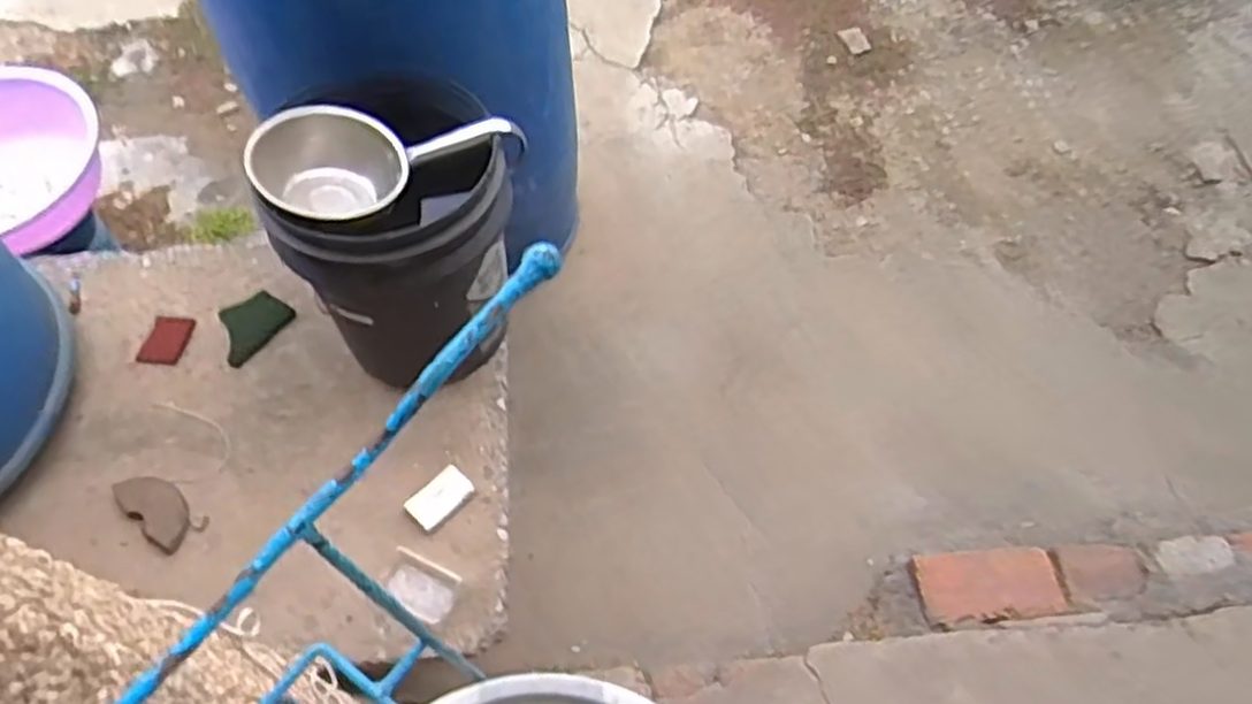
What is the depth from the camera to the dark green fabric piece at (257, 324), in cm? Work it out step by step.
Opposite edges: (228, 364), (292, 307)
Real size parallel to the image plane ≈ 13.5 cm
Size in pixels = √((292 - 228)² + (364 - 307)²) = 86 px
Focal length ≈ 830 px
Depth = focal length · real size / size in pixels = 830 · 13.5 / 86 = 130.3 cm
